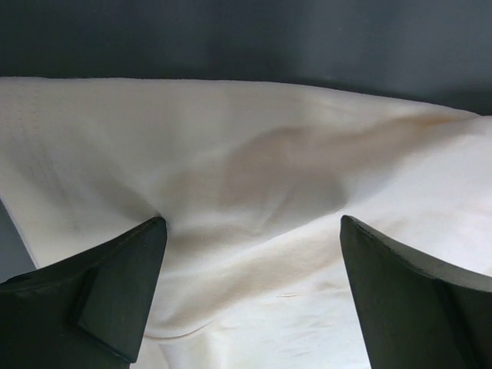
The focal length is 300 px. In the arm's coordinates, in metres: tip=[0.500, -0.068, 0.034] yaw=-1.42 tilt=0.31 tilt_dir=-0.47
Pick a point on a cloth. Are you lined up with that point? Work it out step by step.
Cloth: at (254, 169)
Where the gripper would land: (251, 223)
Error right in the image: about 0.002 m
Error up in the image: about 0.030 m
Image right, in the arm's axes = (cos(yaw), sin(yaw)) = (cos(-1.42), sin(-1.42)) = (0.150, -0.989)
Image up, in the arm's axes = (-sin(yaw), cos(yaw)) = (0.989, 0.150)
Move = error right * image right + error up * image up = 0.002 * (0.150, -0.989) + 0.030 * (0.989, 0.150) = (0.030, 0.003) m
Target = tip + move = (0.500, -0.068) + (0.030, 0.003) = (0.530, -0.065) m
Length of the move = sqrt(0.030^2 + 0.003^2) = 0.030 m
Lined up (within 0.02 m)? 0.030 >= 0.02, so no
